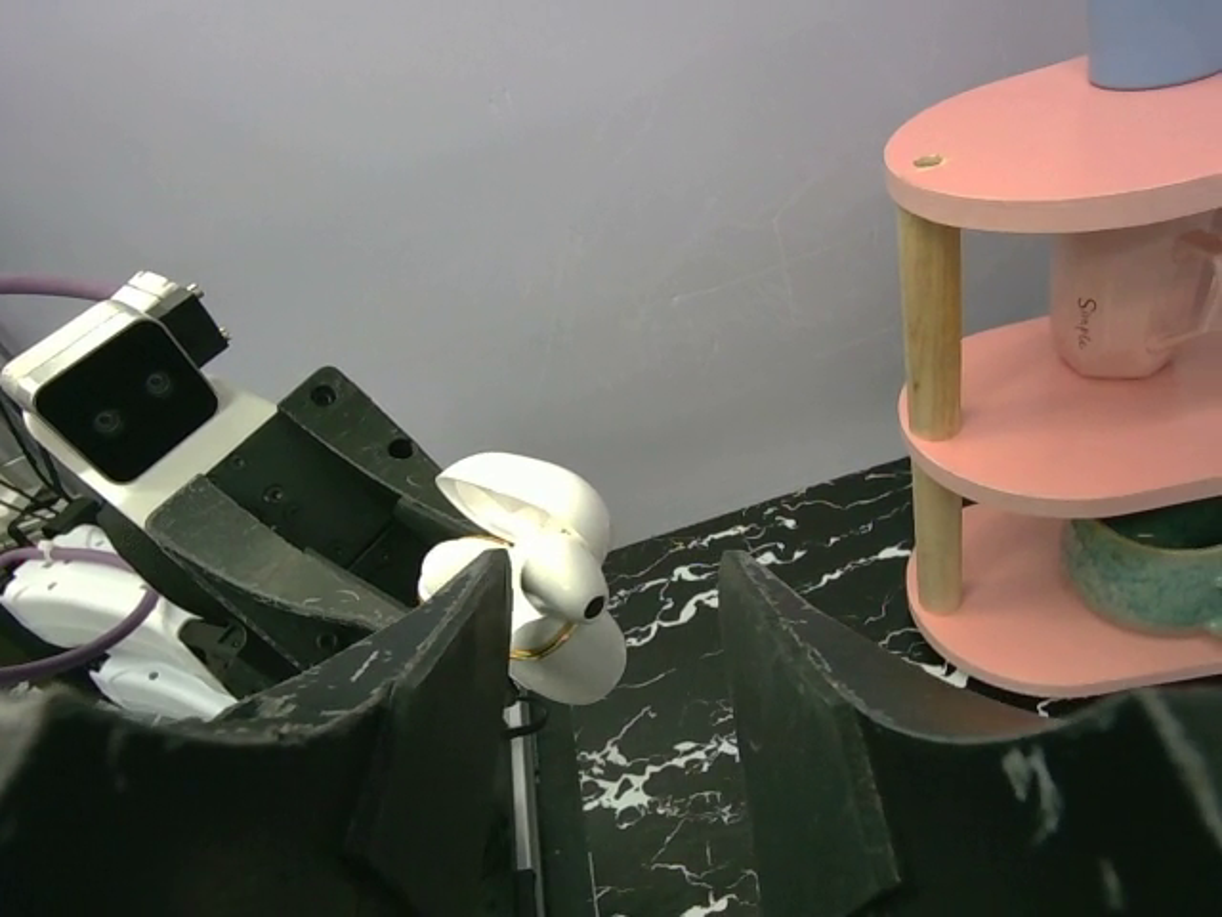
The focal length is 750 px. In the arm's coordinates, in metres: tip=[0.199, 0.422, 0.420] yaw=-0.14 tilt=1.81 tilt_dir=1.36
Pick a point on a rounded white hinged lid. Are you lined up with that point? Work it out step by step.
Rounded white hinged lid: pixel (520, 497)
Spot straight below the gripper: (609, 564)
Gap right in the picture ≈ -0.016 m
Gap up in the picture ≈ 0.015 m
Picture right, in the arm's axes = (cos(yaw), sin(yaw)) = (cos(-0.14), sin(-0.14)) = (0.990, -0.140)
Picture up, in the arm's axes = (-sin(yaw), cos(yaw)) = (0.140, 0.990)
Move = gap right · picture right + gap up · picture up = -0.016 · (0.990, -0.140) + 0.015 · (0.140, 0.990) = (-0.014, 0.017) m
New position = tip + move = (0.199, 0.422) + (-0.014, 0.017) = (0.185, 0.439) m
Length of the move = √((-0.014)² + 0.017²) = 0.022 m
Lined up (within 0.02 m)? 0.022 ≥ 0.02, so no
